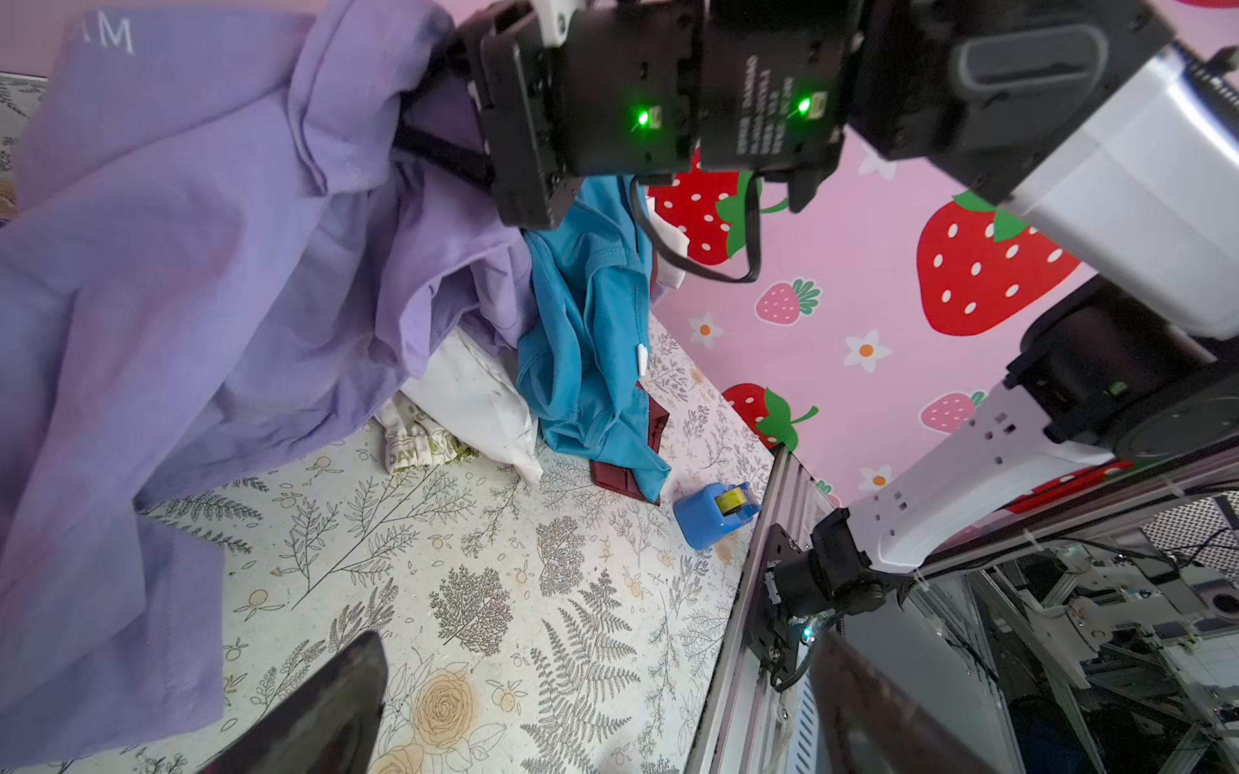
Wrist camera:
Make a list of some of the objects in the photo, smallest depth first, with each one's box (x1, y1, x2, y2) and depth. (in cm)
white cloth: [401, 329, 543, 483], 33.1 cm
white cloth: [374, 392, 478, 474], 33.2 cm
dark red object: [590, 397, 669, 502], 46.3 cm

